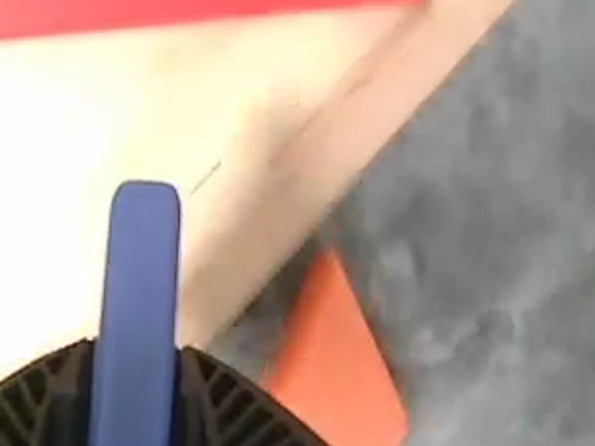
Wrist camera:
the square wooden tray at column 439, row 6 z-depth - 13.5 centimeters
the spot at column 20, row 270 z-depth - 14.6 centimeters
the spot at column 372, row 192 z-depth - 15.3 centimeters
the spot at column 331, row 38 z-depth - 14.2 centimeters
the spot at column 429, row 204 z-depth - 15.5 centimeters
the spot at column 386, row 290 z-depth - 15.8 centimeters
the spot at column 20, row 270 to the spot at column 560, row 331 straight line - 9.7 centimeters
